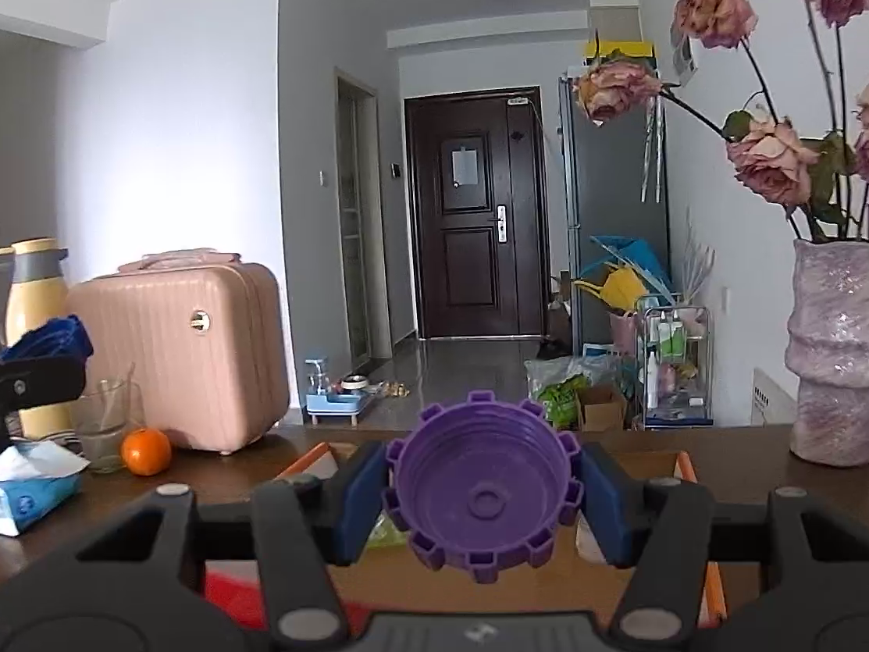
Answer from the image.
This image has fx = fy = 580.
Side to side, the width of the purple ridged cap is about 46 millimetres.
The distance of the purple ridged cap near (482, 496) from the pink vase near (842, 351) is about 517 millimetres.
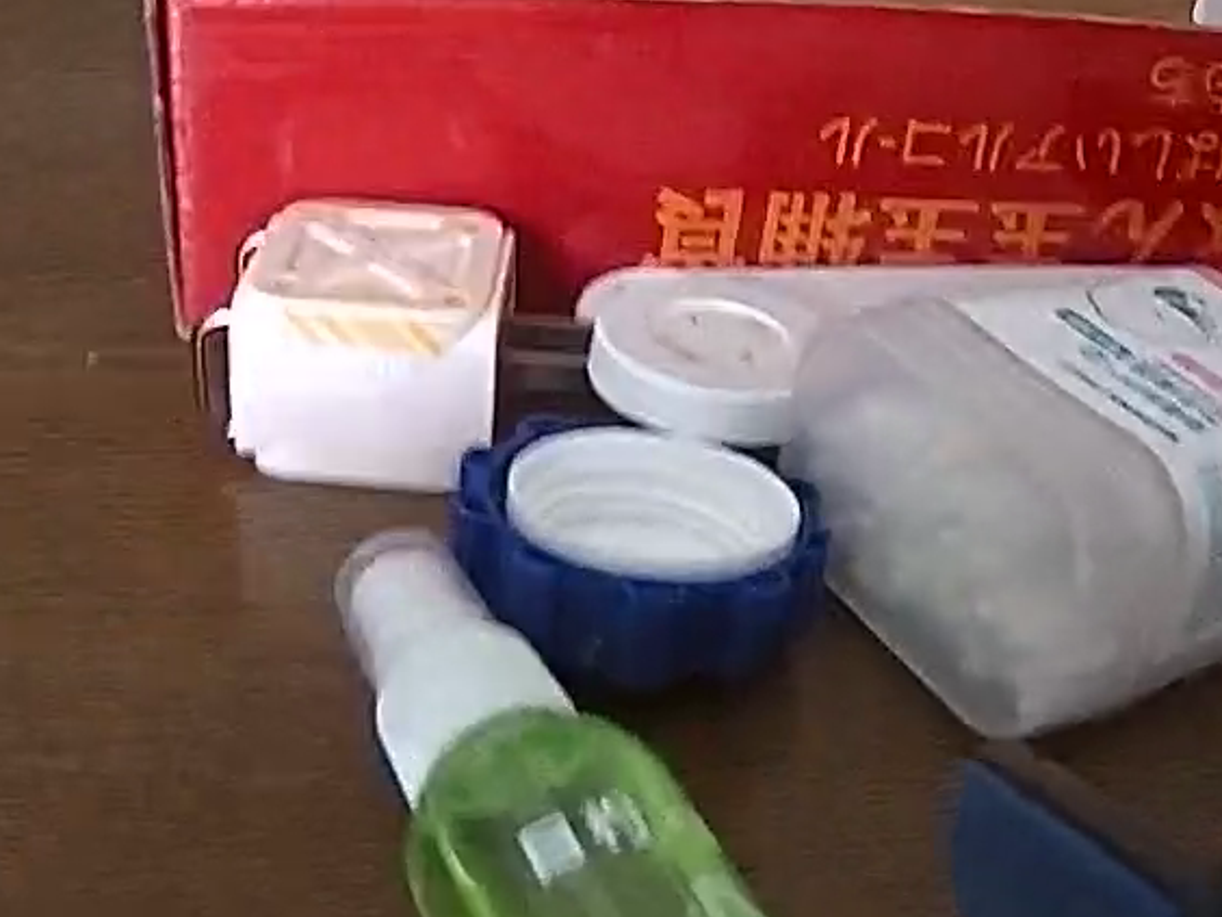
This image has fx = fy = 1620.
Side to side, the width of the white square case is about 46 millimetres.
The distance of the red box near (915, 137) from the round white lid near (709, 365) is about 70 millimetres.
